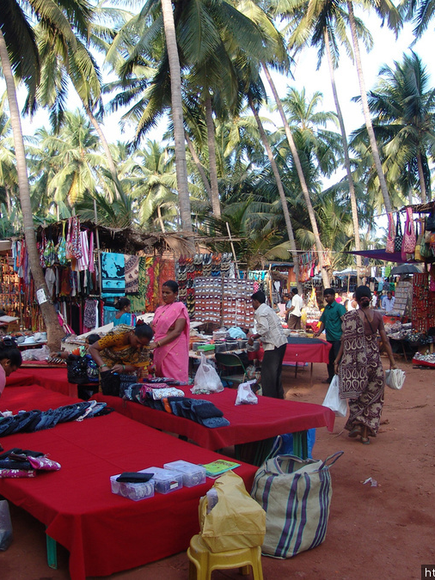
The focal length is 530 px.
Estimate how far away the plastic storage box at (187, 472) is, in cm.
350.4
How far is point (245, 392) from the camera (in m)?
5.16
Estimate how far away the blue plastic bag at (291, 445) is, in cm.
492.2
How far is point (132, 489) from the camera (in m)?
3.22
